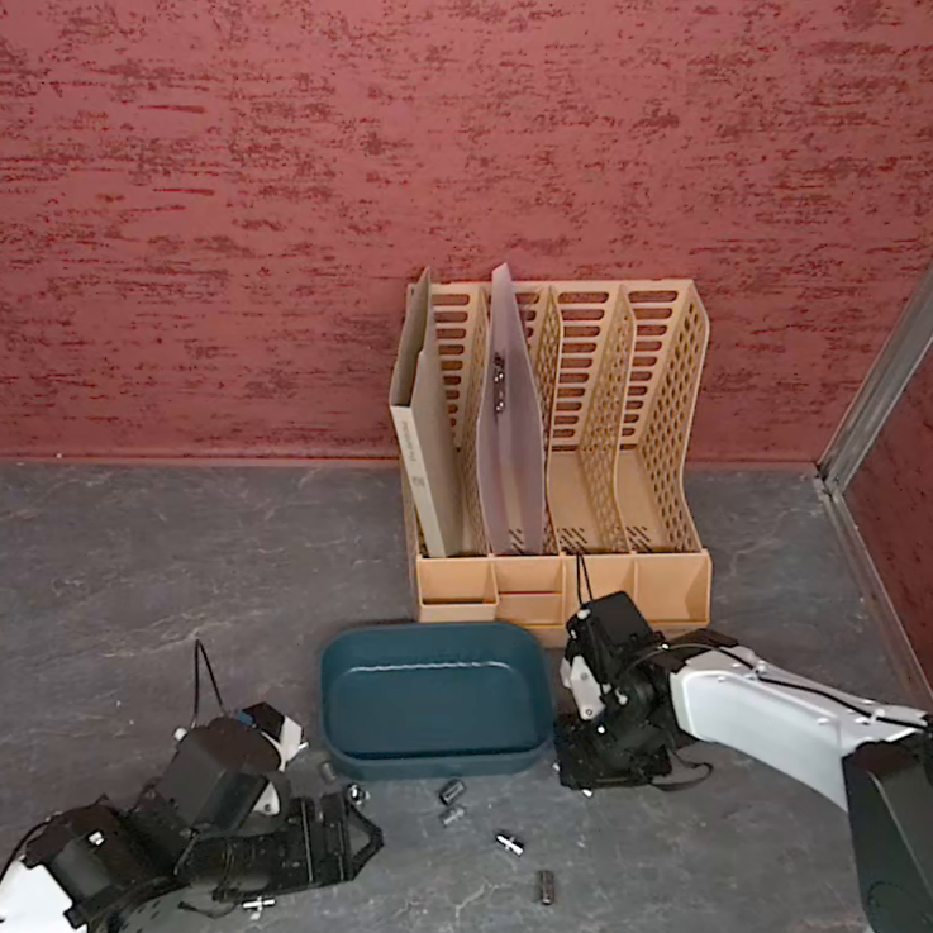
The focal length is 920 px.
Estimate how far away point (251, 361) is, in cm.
114.1
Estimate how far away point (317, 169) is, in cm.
94.3
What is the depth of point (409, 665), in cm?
102.5
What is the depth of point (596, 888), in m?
0.881
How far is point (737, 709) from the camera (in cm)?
62.1
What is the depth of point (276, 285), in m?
1.054
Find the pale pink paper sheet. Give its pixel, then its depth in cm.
(510, 488), 120.1 cm
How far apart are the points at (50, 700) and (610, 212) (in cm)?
80.8
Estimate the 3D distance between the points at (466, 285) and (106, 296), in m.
0.415
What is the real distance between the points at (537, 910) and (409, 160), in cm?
75.0
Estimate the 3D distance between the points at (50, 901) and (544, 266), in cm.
81.5
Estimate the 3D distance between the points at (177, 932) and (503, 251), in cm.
78.0
